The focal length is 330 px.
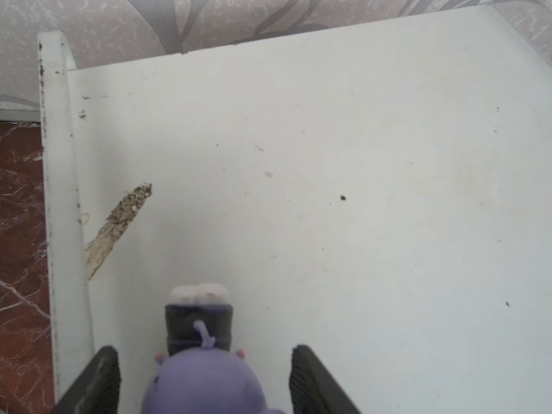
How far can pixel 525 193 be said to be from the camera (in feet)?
0.632

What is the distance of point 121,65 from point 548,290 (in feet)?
0.733

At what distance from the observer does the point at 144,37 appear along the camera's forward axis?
0.428 meters

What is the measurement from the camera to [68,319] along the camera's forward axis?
0.095 metres

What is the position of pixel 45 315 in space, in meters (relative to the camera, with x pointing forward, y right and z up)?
(0.393, -0.302, -0.134)

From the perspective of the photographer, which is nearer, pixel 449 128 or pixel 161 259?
pixel 161 259

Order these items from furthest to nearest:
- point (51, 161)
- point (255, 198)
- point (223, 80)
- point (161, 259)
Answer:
point (223, 80) > point (255, 198) > point (161, 259) > point (51, 161)

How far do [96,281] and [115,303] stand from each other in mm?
12

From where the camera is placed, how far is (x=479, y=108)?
0.211 m

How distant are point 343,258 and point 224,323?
6.4cm

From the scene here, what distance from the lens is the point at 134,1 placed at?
380 millimetres

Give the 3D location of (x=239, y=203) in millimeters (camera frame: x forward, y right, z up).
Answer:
(152, -18, 2)

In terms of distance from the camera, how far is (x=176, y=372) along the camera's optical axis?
0.294 feet

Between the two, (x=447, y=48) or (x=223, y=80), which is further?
(x=447, y=48)

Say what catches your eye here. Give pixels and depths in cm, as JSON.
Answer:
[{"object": "shelf", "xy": [373, 189], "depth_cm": 17.3}]

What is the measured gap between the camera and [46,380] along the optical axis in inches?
14.57

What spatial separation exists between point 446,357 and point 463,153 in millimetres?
97

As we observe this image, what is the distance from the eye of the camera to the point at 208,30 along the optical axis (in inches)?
17.32
